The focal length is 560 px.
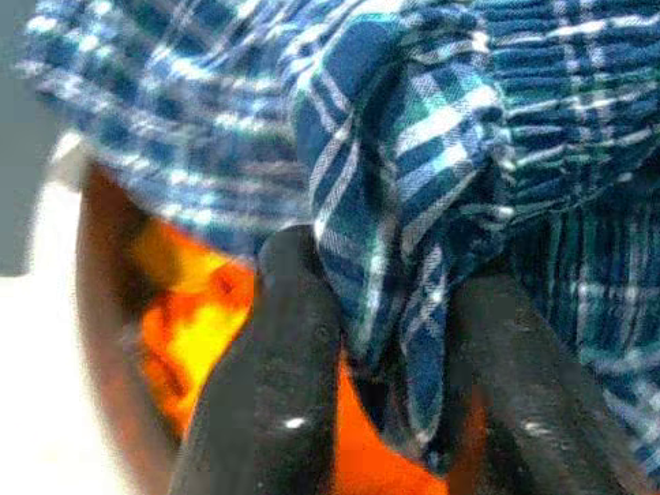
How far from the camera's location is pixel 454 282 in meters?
0.074

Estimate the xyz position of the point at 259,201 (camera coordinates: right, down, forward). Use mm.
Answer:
(-18, -12, 144)

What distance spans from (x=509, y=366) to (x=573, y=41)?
0.047 meters

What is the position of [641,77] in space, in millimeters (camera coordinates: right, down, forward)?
(44, -24, 75)

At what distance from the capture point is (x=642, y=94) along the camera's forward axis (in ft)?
0.246

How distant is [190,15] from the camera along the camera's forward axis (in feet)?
0.505

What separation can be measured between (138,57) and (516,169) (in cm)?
12.8

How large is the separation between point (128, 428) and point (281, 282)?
13.0cm

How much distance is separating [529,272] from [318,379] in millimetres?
46

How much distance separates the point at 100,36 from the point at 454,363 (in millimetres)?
145

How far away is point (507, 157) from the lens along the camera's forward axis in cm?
7.2

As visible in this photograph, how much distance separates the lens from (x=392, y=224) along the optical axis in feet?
0.240

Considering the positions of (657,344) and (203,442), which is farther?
(657,344)

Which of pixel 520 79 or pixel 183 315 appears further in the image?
pixel 183 315

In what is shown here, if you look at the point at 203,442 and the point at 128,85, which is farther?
the point at 128,85

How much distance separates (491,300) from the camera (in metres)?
0.070

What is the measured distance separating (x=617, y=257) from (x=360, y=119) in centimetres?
5.5

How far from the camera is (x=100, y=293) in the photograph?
20.0 centimetres

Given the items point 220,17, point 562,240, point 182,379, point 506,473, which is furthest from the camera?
point 182,379

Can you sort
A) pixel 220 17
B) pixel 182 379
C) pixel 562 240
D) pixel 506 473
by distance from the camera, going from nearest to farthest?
pixel 506 473
pixel 562 240
pixel 220 17
pixel 182 379

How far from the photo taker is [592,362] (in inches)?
3.94

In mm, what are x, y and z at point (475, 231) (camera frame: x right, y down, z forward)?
(19, -2, 73)

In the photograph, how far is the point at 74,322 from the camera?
184 mm
